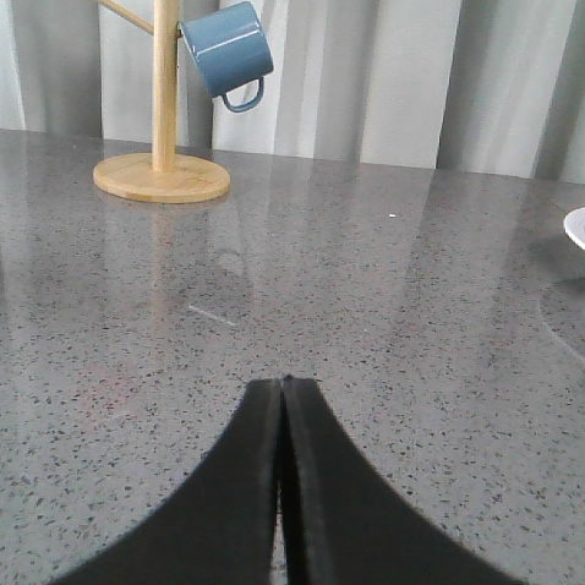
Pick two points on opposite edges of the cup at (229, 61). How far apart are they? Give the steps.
Real size ≈ 6.5 cm
Endpoints: (200, 71), (268, 48)
Apparent size = sqrt((268 - 200)^2 + (71 - 48)^2) = 72 px
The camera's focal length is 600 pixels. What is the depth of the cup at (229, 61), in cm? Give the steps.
Depth = focal length * real size / apparent size = 600 * 6.5 / 72 = 54.2 cm
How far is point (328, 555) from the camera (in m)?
0.06
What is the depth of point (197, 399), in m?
0.29
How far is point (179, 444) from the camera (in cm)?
26.4
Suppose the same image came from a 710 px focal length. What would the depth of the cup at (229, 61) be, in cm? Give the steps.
Depth = focal length * real size / apparent size = 710 * 6.5 / 72 = 64.1 cm
